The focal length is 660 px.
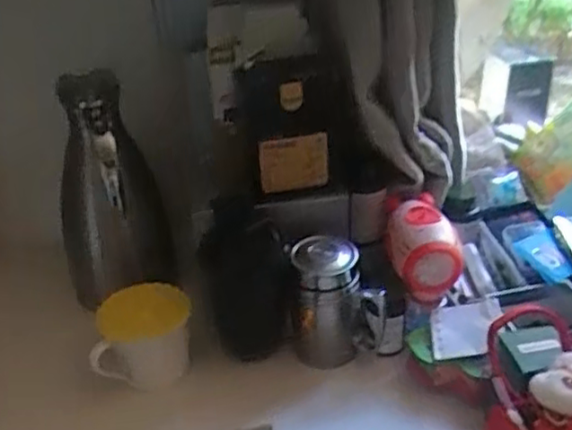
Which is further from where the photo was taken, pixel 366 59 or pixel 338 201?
pixel 338 201

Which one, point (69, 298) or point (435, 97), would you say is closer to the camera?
point (435, 97)

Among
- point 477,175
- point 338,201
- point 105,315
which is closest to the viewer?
point 105,315

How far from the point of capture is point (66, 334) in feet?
3.303

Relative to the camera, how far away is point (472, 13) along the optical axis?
0.879m

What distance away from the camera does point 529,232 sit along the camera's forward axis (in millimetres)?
809

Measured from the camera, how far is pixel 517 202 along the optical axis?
90.9cm

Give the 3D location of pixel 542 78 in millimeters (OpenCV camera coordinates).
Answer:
(415, -220, 1073)

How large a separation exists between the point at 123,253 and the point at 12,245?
16.3cm

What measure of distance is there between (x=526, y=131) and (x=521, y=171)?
0.127 m

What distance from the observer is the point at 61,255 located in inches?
38.88

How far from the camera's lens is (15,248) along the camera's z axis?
983mm

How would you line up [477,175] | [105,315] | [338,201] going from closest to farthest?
[105,315], [338,201], [477,175]

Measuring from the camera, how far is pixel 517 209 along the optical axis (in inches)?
35.52

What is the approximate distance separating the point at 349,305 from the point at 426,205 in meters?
0.161

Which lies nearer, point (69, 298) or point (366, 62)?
point (366, 62)

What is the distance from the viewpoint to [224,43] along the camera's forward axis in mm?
702

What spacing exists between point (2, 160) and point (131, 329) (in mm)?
288

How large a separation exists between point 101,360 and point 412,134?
1.391 ft

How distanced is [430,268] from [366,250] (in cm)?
12.9

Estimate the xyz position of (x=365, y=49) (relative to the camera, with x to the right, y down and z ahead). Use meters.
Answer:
(0.081, -0.170, 0.681)

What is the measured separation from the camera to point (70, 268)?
1010mm

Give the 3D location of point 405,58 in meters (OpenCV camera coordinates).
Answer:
(0.131, -0.171, 0.724)
